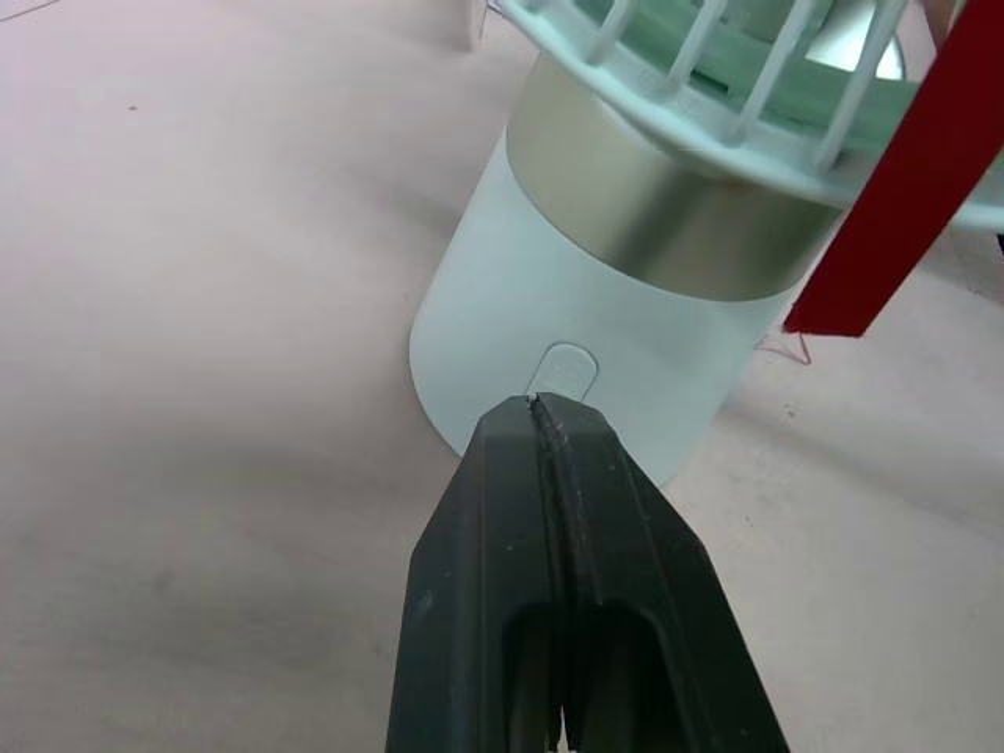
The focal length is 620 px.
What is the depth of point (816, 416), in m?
0.196
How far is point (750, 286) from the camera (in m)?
0.112
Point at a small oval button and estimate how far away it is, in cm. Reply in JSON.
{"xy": [563, 372], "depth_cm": 12.0}
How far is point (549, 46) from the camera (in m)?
0.072
